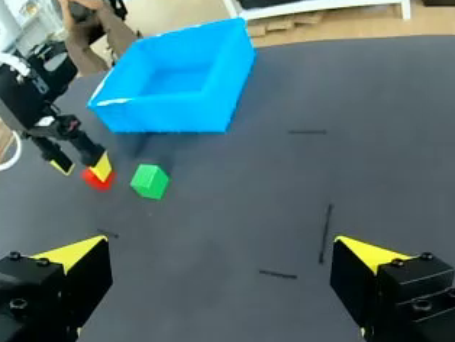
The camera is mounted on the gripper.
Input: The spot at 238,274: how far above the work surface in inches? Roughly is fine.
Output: 0 in
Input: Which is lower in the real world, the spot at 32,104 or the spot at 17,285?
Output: the spot at 32,104
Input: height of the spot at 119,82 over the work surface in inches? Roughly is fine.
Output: 2 in
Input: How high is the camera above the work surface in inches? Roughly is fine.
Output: 10 in
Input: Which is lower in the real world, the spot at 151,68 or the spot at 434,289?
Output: the spot at 151,68
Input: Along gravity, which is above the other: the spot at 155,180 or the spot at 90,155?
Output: the spot at 90,155
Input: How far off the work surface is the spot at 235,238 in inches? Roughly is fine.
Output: 0 in
